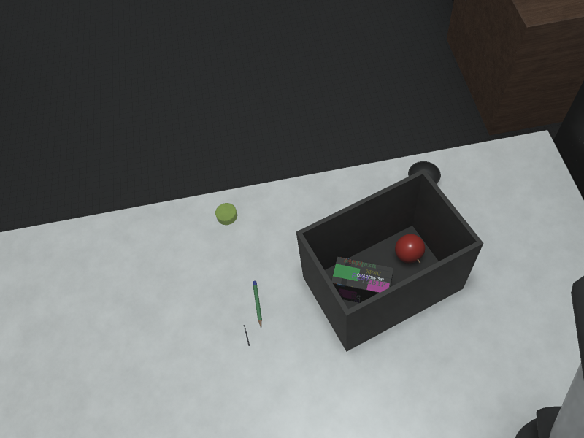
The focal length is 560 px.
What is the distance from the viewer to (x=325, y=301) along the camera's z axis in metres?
1.163

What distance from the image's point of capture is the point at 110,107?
2.608 meters

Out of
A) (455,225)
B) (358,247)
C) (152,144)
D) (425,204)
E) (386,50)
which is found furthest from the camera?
(386,50)

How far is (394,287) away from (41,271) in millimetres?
865

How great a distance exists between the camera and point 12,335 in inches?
51.12

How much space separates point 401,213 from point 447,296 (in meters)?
0.208

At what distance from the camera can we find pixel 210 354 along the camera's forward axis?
1237mm

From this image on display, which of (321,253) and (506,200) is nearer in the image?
(321,253)

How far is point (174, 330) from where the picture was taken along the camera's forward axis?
127.2 centimetres

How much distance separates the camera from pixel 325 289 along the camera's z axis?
110.1 cm

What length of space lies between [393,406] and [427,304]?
0.227 metres

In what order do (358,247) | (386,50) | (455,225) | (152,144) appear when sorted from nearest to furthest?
(455,225), (358,247), (152,144), (386,50)

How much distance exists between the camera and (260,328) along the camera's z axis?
125.2 cm

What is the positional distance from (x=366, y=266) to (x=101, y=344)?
0.620 meters

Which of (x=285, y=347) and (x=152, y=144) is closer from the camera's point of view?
(x=285, y=347)

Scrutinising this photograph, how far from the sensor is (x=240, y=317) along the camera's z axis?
1.275m

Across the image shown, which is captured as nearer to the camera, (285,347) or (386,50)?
(285,347)

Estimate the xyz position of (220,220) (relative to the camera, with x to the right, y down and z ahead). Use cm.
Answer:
(-17.4, 0.4, 138.5)

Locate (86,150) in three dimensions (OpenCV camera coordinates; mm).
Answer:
(-907, -304, 2493)

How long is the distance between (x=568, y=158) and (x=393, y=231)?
536 mm

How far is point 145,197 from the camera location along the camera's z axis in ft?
7.672

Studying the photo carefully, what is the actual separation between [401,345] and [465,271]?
0.208 metres

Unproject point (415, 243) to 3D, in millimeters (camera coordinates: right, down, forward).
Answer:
(273, 54, 1254)
